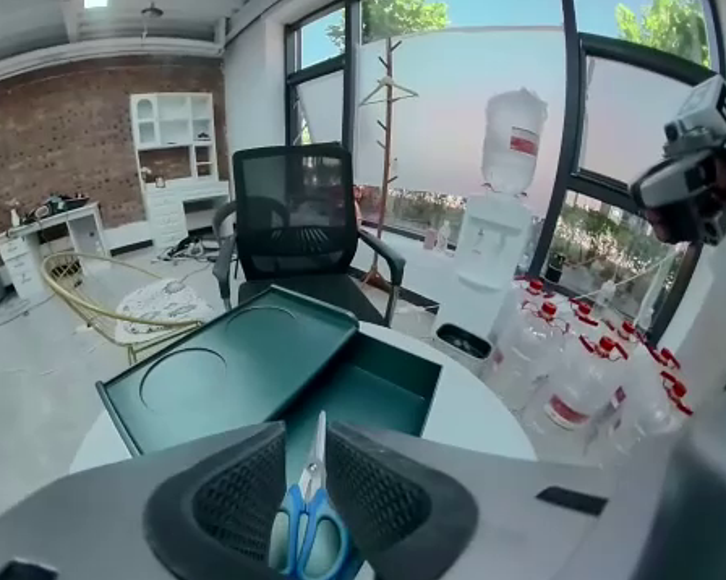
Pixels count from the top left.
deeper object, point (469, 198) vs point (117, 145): point (117, 145)
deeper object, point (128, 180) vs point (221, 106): point (221, 106)
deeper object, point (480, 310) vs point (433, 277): point (433, 277)
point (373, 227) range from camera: 262 centimetres
